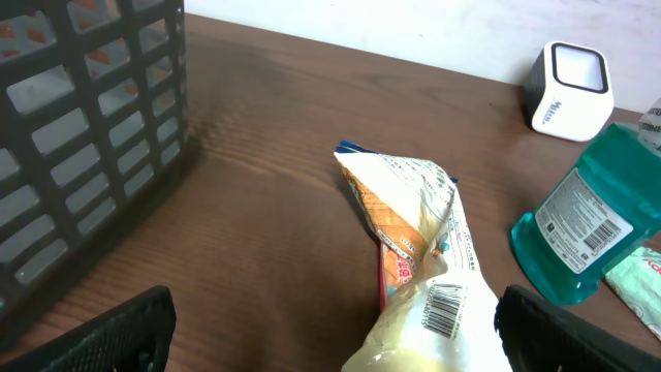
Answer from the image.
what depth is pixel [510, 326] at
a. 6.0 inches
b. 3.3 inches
b
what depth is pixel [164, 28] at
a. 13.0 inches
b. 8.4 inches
b
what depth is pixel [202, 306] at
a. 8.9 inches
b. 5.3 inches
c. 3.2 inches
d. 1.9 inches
a
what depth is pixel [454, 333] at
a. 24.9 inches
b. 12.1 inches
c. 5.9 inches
c
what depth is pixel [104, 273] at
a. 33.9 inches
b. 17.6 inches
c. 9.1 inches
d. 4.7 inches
c
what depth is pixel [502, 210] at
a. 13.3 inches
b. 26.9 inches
a
